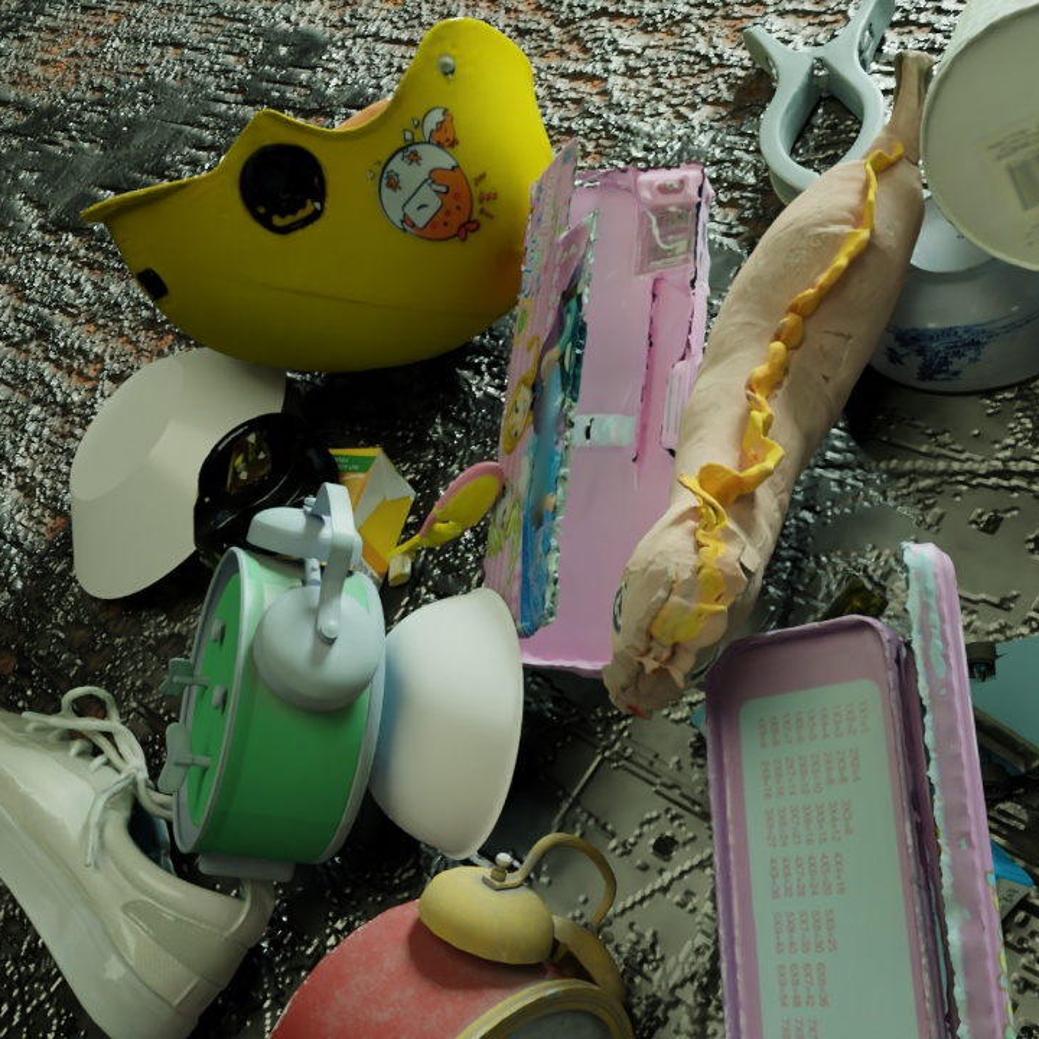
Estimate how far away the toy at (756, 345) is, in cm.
49.5
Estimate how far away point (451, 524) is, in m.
0.590
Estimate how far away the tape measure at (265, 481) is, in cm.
64.1
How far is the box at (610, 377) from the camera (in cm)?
55.9
